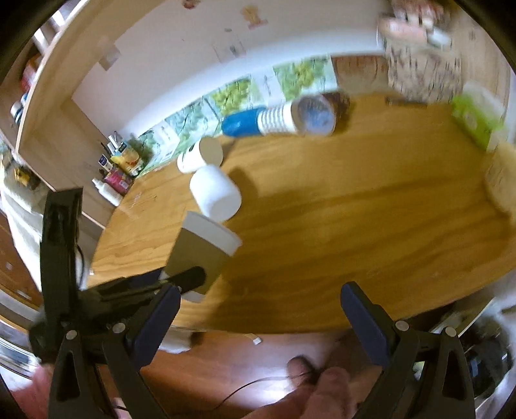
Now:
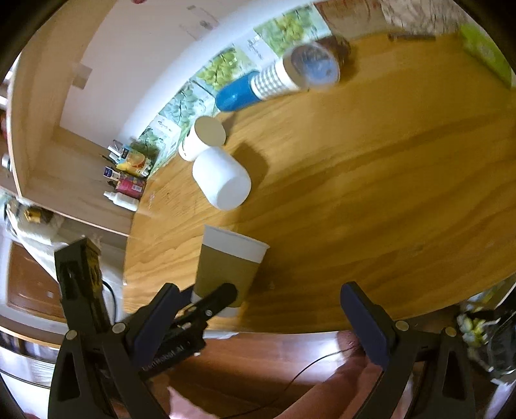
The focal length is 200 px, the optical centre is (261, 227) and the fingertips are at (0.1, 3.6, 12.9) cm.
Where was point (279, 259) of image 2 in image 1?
[254, 269]
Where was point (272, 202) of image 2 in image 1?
[256, 221]
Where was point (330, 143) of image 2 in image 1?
[313, 183]
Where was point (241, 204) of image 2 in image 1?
[228, 219]
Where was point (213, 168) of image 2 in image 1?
[212, 183]
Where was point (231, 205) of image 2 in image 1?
[219, 218]
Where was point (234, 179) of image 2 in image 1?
[228, 196]
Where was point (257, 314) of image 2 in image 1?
[227, 314]
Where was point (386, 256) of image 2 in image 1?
[346, 275]
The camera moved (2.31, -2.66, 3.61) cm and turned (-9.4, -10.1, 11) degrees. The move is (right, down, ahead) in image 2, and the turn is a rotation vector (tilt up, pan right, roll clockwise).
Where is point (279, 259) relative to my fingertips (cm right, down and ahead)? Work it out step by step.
In image 1: (254, 269)
Lens distortion: small
Corrected for the turn = (254, 269) rotated by (9.4, 10.1, -11) degrees = (294, 233)
Shift in y = 233 − 259 = -26 px
Pixels from centre = 233 − 227 = 6 px
Depth = (focal length × move down − pixels from centre × move ahead) ÷ shift = (200 × (-2.66) − 6 × 3.61) ÷ (-26) = (-532 − 21.66) ÷ (-26) = -553.66 ÷ (-26) = 21.3 cm
Right of the camera = (x − centre x) × depth ÷ focal length = (279 − 261) × 21.3 ÷ 200 = 1.9 cm
Down from the camera = (y − centre y) × depth ÷ focal length = (259 − 227) × 21.3 ÷ 200 = 3.4 cm
Offset = (right, down, depth) − fingertips = (1.9, 3.4, 21.3) − (0.1, 3.6, 12.9) = (1.8, -0.2, 8.4) cm
Would the fingertips close on that exact spot? no
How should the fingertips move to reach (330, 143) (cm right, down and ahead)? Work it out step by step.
In image 1: (313, 183)
Lens distortion: too large to triangulate
Depth ≈ 21.8 cm
Right of the camera ≈ 8.3 cm
Down from the camera ≈ -10.2 cm
Offset = (right, down, depth) − fingertips = (8.3, -10.2, 21.8) − (0.1, 3.6, 12.9) = (8.2, -13.8, 8.9) cm
Would the fingertips close on that exact spot? no
